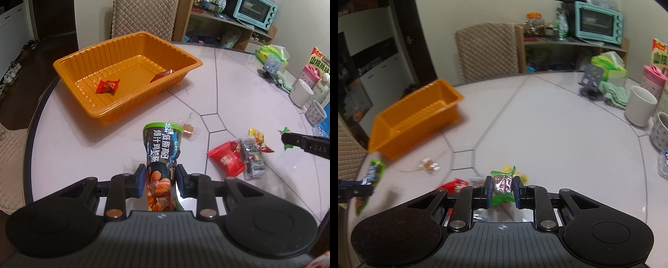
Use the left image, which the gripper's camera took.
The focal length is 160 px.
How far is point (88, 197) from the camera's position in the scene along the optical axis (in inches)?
2.80

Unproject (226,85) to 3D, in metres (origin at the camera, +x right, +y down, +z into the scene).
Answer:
(0.175, -0.137, 0.417)

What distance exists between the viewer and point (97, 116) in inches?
7.97

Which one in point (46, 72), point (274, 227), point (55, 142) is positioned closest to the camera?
point (274, 227)

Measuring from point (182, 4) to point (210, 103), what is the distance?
2.819 feet

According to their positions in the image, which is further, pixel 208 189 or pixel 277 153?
pixel 277 153

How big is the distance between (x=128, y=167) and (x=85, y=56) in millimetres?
273

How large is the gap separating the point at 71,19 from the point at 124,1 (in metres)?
1.946

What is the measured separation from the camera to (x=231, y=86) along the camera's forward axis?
0.420 metres

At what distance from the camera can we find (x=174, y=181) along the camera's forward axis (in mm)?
144

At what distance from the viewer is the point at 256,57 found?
2.093 feet

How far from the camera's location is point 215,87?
0.401 meters

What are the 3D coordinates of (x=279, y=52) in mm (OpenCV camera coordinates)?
(526, -364, 516)

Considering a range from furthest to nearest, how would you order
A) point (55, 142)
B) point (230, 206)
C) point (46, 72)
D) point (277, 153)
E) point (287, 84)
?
point (46, 72) > point (287, 84) > point (277, 153) > point (55, 142) > point (230, 206)

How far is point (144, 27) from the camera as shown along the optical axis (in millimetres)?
906

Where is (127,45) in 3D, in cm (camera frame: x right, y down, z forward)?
(-10.0, -23.9, 37.6)

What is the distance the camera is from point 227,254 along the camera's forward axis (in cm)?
3.8

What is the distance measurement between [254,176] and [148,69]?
350mm

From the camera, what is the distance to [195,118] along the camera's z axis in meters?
0.324

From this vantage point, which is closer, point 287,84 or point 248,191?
point 248,191

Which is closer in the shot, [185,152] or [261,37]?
[185,152]

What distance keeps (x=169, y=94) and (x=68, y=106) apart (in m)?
0.223

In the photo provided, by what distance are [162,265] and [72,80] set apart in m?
0.388
